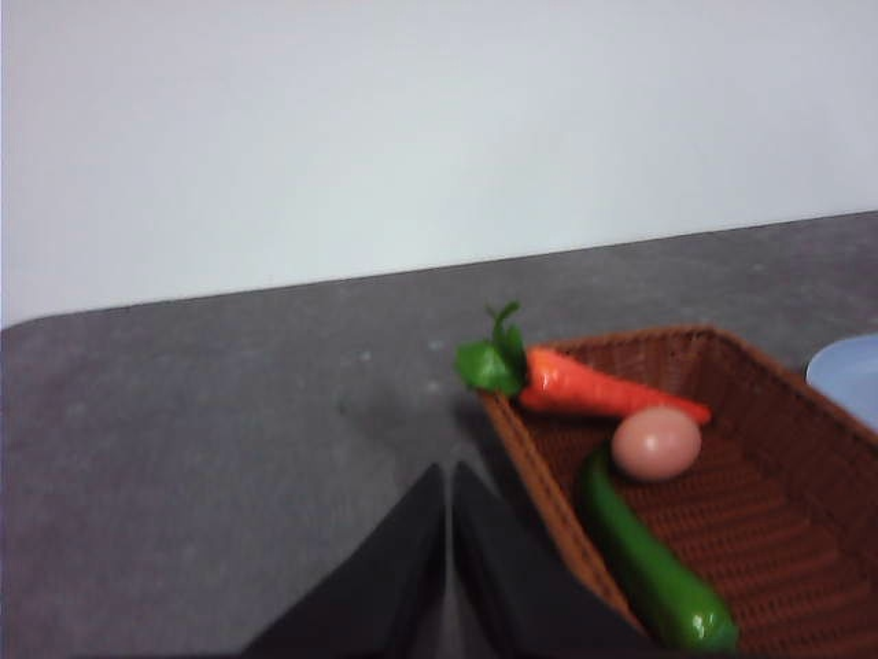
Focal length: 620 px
The pinkish egg-like ball width in m? Close to 0.052 meters.
What's the depth of the green pepper in this frame in m? Roughly 0.278 meters from the viewpoint.
For this image, determine the depth of the pinkish egg-like ball. (in m) Roughly 0.372 meters from the viewpoint.
distance from the red-orange carrot at column 563, row 385 to the pinkish egg-like ball at column 656, row 442 in m? It's about 0.067 meters.
How far is the red-orange carrot at column 563, row 385 from where the picture was taken in m? Maybe 0.404 meters.
